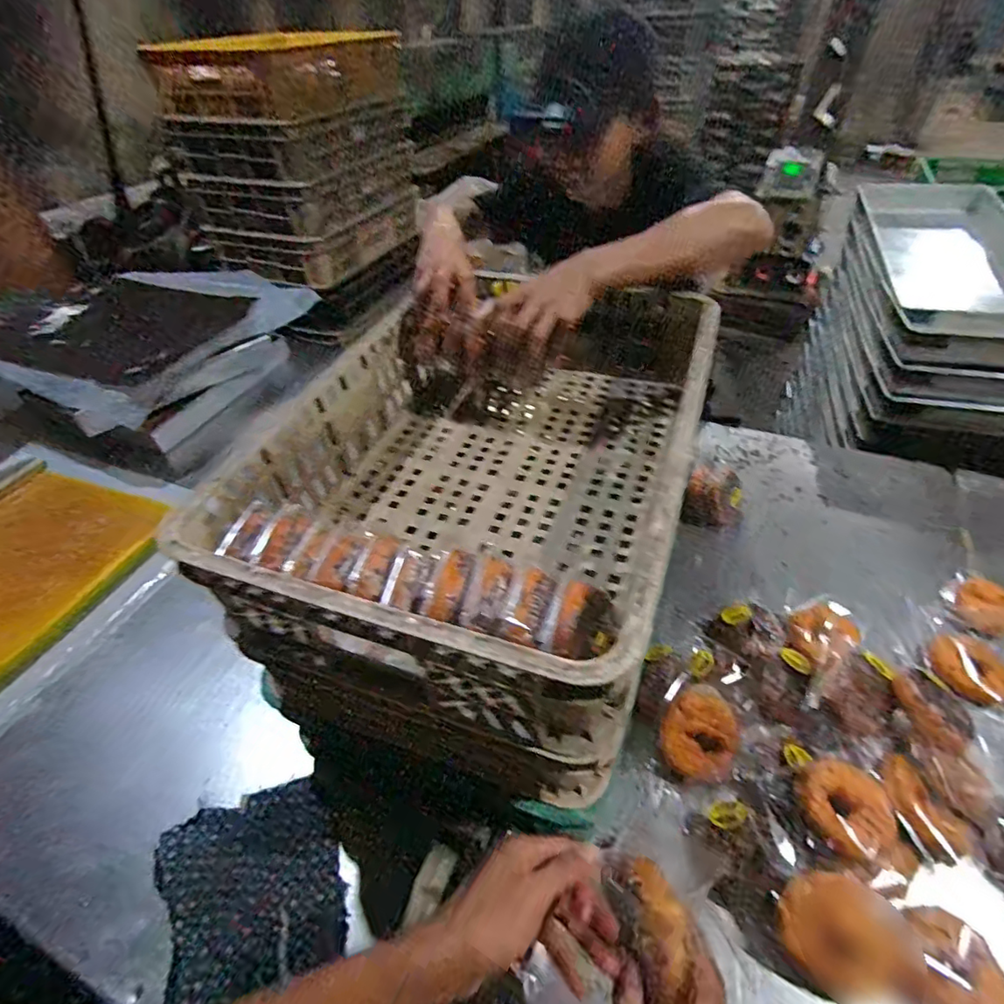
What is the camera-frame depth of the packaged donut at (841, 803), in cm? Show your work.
Opposite edges: (805, 764), (889, 851)
Real span parallel to the image plane ≈ 13.0 cm
Span in pixels = √((889 - 805)² + (851 - 764)²) = 121 px
Focal length ≈ 550 px
Distance = focal length × real span / span in pixels = 550 × 13.0 / 121 = 59.1 cm
